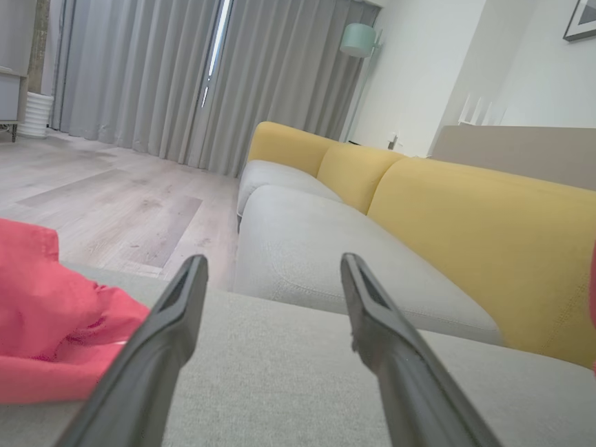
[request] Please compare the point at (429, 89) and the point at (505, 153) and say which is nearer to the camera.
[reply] the point at (505, 153)
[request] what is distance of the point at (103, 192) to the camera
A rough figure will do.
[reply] 184 centimetres
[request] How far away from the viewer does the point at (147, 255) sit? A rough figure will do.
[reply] 128 centimetres
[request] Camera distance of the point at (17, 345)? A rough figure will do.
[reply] 20 centimetres
